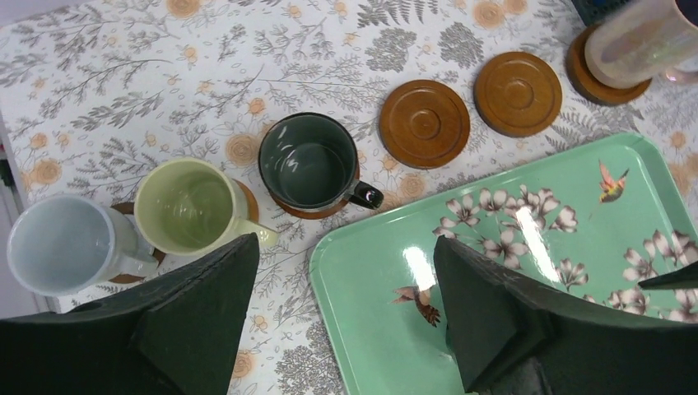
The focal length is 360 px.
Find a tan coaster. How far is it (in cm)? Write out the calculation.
Location: (517, 82)
Endpoints: (474, 94), (561, 94)
Span in pixels = 561 - 474 = 87 px
Real span ≈ 11.2 cm
Distance = focal length · real span / span in pixels = 360 · 11.2 / 87 = 46.3 cm
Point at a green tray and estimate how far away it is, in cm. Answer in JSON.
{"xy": [583, 254], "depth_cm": 41.8}
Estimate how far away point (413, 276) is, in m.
0.405
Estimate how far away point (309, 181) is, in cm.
40.7
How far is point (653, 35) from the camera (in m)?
0.358
